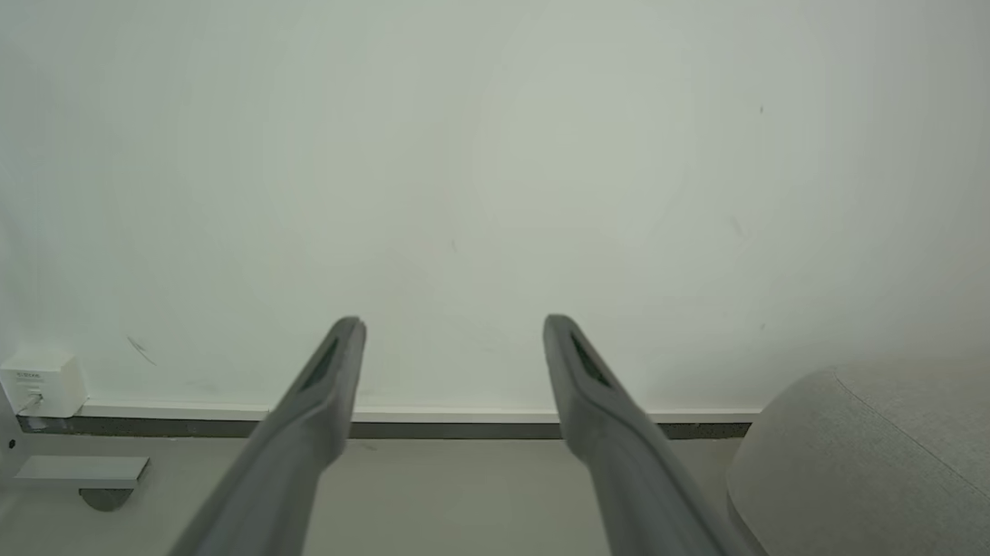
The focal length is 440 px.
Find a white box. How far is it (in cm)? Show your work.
Position in the image: (38, 372)
Endpoints: (43, 350), (43, 416)
Span in the image = 416 - 350 = 66 px
Actual span ≈ 10.0 cm
Depth = focal length · actual span / span in the image = 440 · 10.0 / 66 = 66.7 cm
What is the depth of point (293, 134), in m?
0.551
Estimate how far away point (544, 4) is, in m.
0.510
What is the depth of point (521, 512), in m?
0.672
